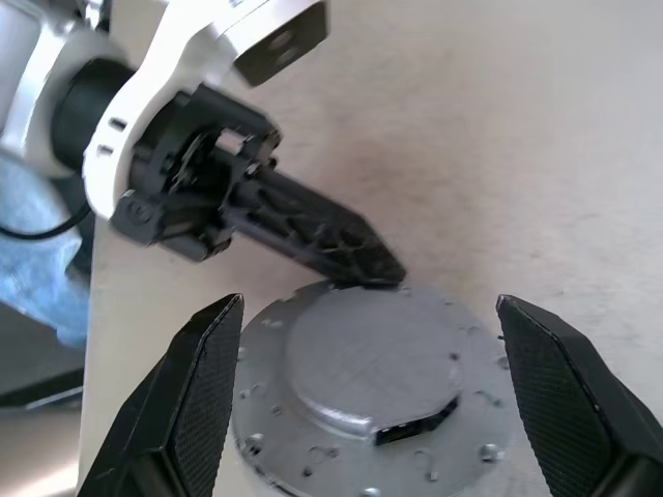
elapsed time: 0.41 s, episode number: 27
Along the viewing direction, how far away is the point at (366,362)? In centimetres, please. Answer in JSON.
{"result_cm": 12.5}
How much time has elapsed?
The elapsed time is 0.41 s.
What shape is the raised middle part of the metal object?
Round, like a disc
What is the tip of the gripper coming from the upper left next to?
It is next to the far edge of the grey metal object.
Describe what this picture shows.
A wrist camera looks down between two dark gripper fingers at a grey metal object on a pale surface, with another robot gripper reaching in from the upper left.
